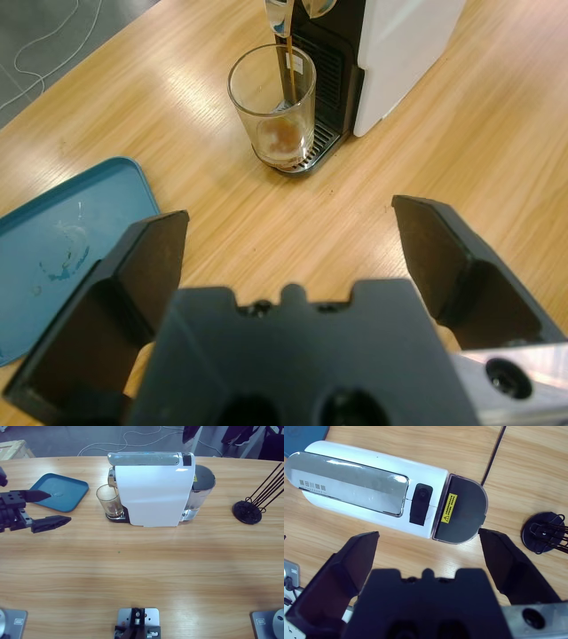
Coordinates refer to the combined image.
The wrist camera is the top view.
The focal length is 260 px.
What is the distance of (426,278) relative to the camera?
0.302ft

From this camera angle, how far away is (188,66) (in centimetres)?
37.1

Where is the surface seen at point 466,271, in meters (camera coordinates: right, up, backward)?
(0.049, -0.012, -0.073)

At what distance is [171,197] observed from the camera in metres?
0.310

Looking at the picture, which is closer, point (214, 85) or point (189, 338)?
point (189, 338)

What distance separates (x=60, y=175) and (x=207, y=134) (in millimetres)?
196

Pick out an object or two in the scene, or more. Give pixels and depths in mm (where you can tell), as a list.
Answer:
- tray [62, 249]: 300 mm
- glass [272, 106]

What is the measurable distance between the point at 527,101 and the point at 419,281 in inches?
14.15

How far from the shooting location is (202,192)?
1.012 ft

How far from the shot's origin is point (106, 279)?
7.0 cm

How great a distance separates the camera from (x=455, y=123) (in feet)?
1.003

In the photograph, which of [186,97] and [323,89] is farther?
[186,97]

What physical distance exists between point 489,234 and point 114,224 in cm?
40.6

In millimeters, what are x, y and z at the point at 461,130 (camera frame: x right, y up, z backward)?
(197, 114, -302)

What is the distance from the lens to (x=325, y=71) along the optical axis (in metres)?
0.226

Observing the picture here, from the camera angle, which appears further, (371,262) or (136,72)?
(136,72)

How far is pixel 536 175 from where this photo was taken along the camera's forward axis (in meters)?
0.278

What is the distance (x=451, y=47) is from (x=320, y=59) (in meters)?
0.244
